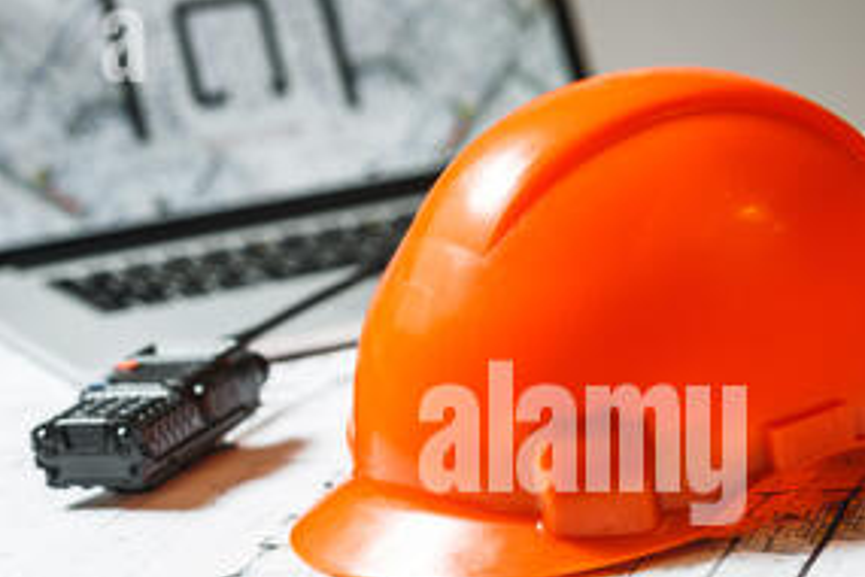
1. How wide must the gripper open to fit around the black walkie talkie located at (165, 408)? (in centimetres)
6
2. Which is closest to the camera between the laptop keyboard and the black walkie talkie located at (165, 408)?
black walkie talkie
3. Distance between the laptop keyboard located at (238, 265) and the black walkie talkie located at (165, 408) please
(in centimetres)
38
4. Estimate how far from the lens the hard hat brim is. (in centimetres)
105
